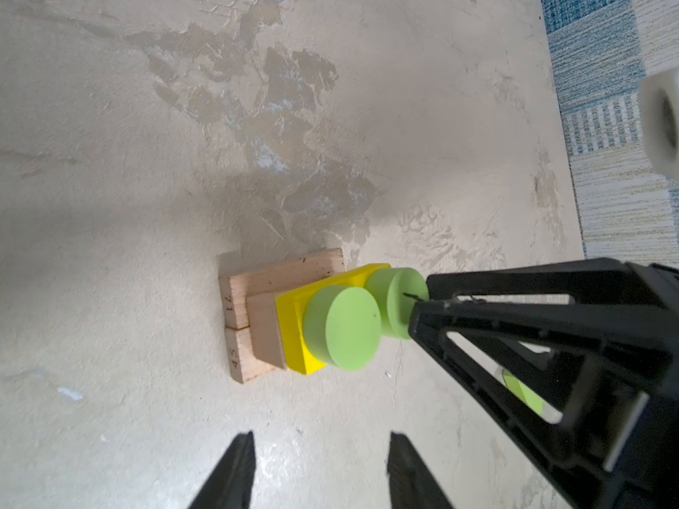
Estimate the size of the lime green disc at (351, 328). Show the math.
Physical size ≈ 3.3 cm
Edges: (303, 328), (380, 328)
Size in the image = 380 - 303 = 77 px
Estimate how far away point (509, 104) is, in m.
0.430
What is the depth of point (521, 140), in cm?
44.1
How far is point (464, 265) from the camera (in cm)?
32.8
